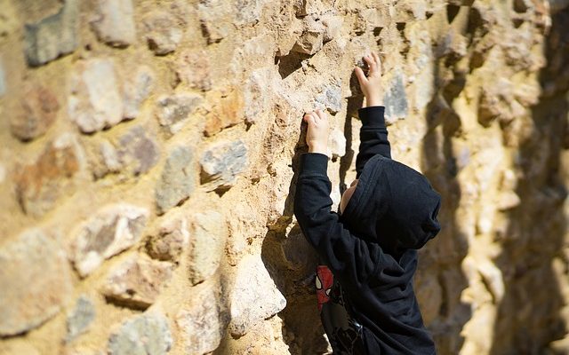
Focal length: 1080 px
Depth of the white stone at (252, 295) from the viewer? Answer in a sentence.
=> Seen from the camera, the white stone at (252, 295) lies at a depth of 231 cm.
Tell me by how much the spot at (437, 261) is farther from the camera than the spot at (156, 35). Answer in a sentence.
=> Compared with the spot at (156, 35), the spot at (437, 261) is farther from the lens by 102 cm.
I'd like to know the distance between the hood of sweatshirt at (393, 206) and the black hooded sweatshirt at (372, 238). Answer in a sentence.
=> The Euclidean distance from the hood of sweatshirt at (393, 206) to the black hooded sweatshirt at (372, 238) measures 9 cm.
